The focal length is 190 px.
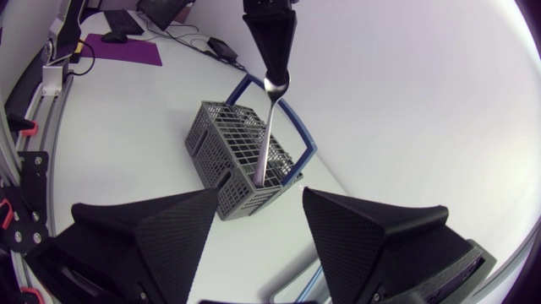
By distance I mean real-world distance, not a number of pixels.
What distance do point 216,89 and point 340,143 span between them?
555 millimetres

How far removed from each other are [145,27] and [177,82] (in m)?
0.619

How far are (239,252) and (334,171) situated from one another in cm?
59.7

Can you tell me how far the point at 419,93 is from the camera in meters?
0.532

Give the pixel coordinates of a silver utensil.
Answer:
(262, 162)

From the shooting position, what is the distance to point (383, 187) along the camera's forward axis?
0.641 meters

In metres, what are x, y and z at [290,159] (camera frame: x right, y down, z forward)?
(0.059, 0.036, 0.405)

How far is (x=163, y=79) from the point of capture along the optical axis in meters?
0.558

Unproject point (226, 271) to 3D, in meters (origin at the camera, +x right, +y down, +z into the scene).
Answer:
(-0.061, 0.216, 0.264)

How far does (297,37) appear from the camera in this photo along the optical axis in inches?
34.68

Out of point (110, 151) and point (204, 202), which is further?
point (110, 151)

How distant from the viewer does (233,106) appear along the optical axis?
0.425 m

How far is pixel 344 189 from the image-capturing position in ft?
2.462

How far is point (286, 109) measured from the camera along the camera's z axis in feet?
1.037

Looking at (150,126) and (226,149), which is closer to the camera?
(226,149)

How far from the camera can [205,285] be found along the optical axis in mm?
226

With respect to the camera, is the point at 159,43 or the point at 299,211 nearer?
the point at 299,211

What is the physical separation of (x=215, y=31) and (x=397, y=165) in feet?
5.103
